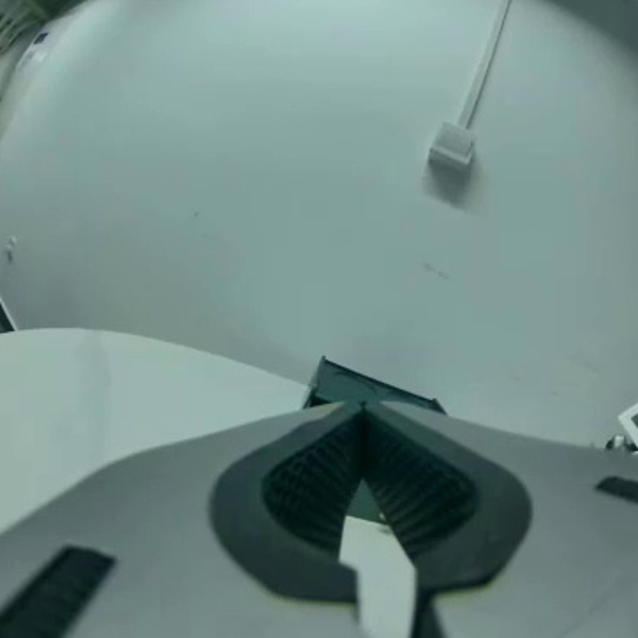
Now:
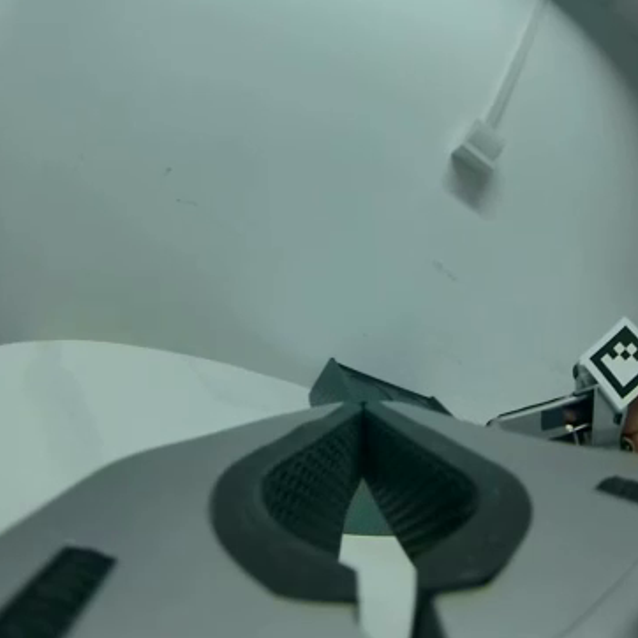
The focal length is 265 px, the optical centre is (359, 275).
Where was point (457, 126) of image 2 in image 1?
[430, 131]
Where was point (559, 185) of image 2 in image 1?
[555, 168]
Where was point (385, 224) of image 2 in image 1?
[367, 234]
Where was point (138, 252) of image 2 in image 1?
[176, 278]
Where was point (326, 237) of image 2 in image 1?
[317, 251]
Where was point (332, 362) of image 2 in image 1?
[324, 360]
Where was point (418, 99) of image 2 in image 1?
[389, 118]
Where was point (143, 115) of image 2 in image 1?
[174, 173]
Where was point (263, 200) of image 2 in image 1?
[265, 227]
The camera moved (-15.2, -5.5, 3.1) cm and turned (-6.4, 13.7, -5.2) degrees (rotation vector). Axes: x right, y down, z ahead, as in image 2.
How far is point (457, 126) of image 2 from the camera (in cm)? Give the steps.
Same point in image 1: (430, 131)
Lens distortion: too large to triangulate
Depth ~ 51.8 cm
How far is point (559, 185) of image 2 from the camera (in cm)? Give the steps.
Same point in image 1: (555, 168)
Lens distortion: too large to triangulate
Depth ~ 57.2 cm
